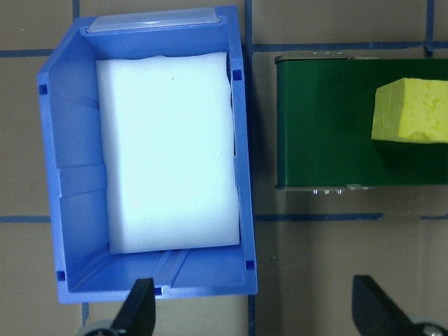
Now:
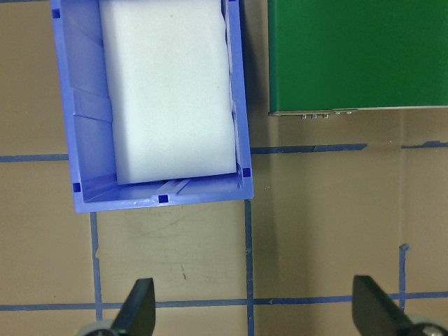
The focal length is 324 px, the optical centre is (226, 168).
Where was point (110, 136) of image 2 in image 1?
[104, 204]
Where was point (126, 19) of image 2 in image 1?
[124, 80]
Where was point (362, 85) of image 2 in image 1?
[379, 161]
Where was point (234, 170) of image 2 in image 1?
[237, 242]
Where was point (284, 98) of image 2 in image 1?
[292, 174]
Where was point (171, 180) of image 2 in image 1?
[168, 251]
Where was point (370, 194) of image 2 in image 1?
[386, 267]
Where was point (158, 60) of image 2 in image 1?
[157, 124]
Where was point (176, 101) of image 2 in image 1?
[175, 167]
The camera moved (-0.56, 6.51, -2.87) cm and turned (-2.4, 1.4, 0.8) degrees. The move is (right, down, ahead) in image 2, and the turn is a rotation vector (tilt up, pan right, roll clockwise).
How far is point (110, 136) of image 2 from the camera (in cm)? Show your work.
Match in image 1: (104, 204)
Lens distortion: small
With the camera's turn undone = (104, 204) rotated by (2.4, -1.4, -0.8) degrees = (96, 192)
Parallax in y = 192 - 136 = 56 px
Pixels from centre = 192 - 168 = 24 px
Depth = (focal length * move down - pixels from centre * move ahead) / parallax = (324 * 6.51 - 24 * (-2.87)) / 56 = (2109.24 - (-68.88)) / 56 = 2178.12 / 56 = 38.9 cm
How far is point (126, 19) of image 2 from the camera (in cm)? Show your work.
Match in image 1: (124, 80)
Lens distortion: small
With the camera's turn undone = (124, 80) rotated by (2.4, -1.4, -0.8) degrees = (113, 66)
Parallax in y = 66 - 19 = 47 px
Pixels from centre = 66 - 168 = -102 px
Depth = (focal length * move down - pixels from centre * move ahead) / parallax = (324 * 6.51 - (-102) * (-2.87)) / 47 = (2109.24 - 292.74) / 47 = 1816.5 / 47 = 38.6 cm
